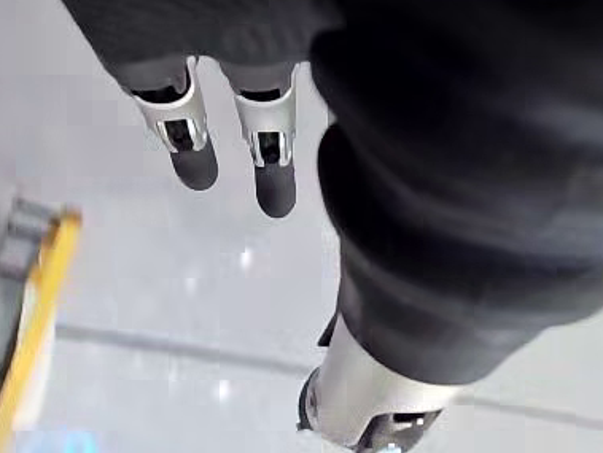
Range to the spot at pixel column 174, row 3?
Roughly 8.9 centimeters
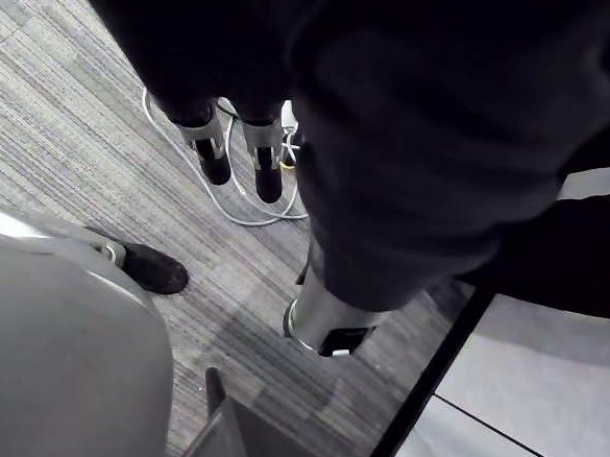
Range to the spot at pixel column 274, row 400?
Roughly 64.6 centimeters
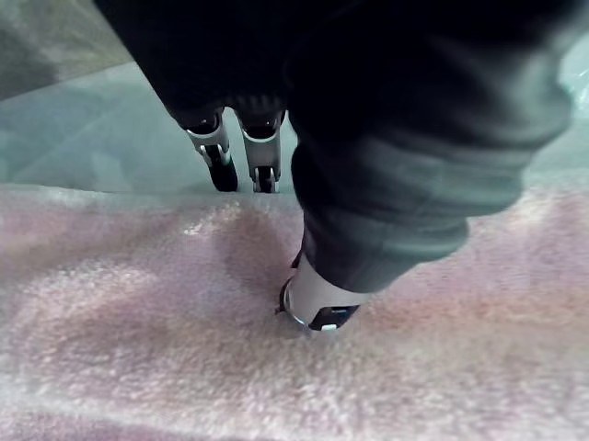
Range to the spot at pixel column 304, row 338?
Roughly 10.0 centimeters
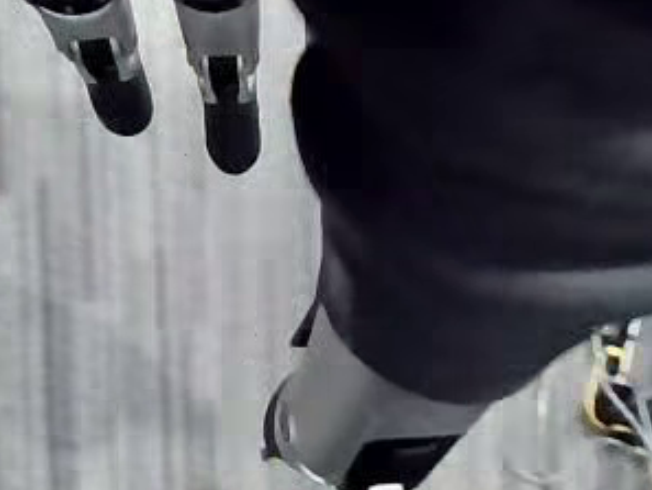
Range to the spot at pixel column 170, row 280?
Roughly 66.3 centimeters
